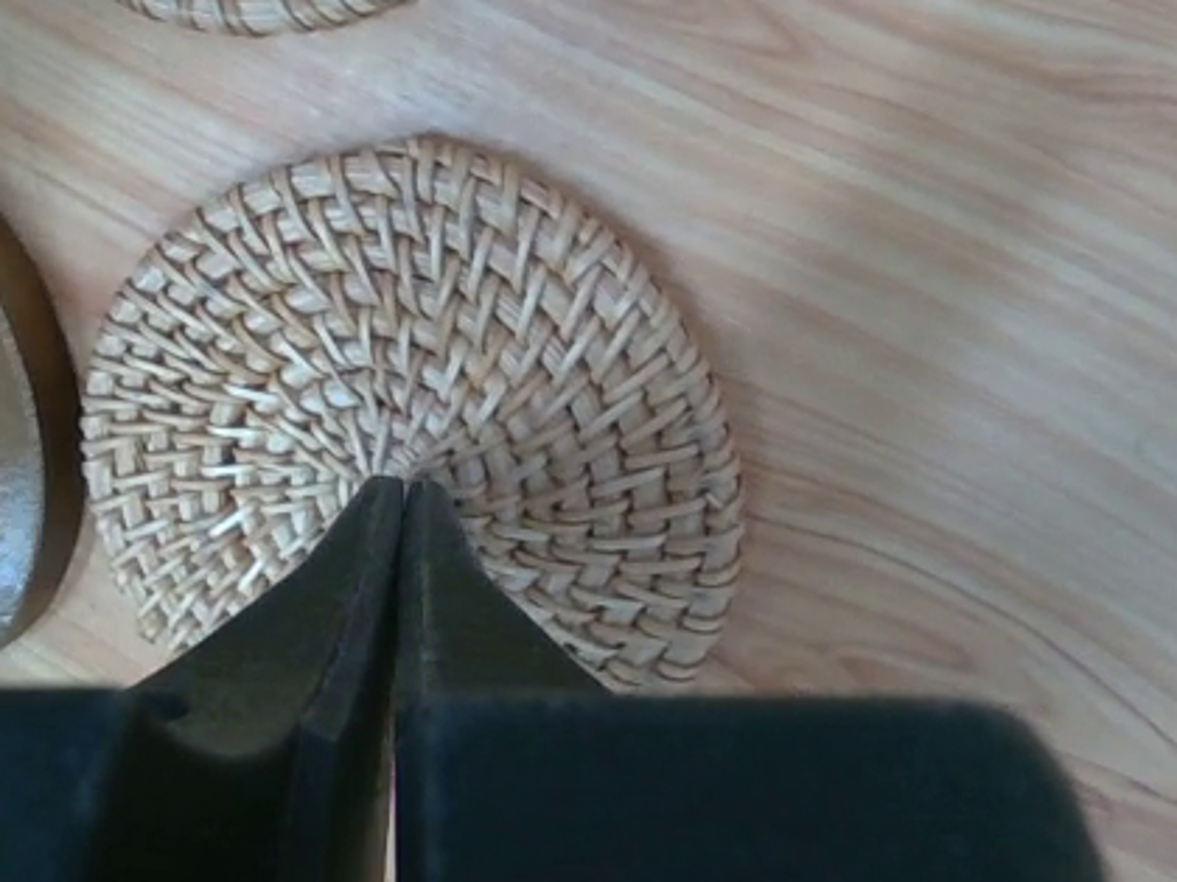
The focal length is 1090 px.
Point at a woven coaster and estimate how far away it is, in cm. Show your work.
Location: (399, 309)
Endpoints: (86, 377), (726, 427)
Apparent size = √((726 - 86)² + (427 - 377)²) = 642 px
Actual size ≈ 9.4 cm
Depth = focal length · actual size / apparent size = 1090 · 9.4 / 642 = 16.0 cm
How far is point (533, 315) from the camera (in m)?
0.140
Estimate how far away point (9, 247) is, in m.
0.167
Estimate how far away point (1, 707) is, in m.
0.033
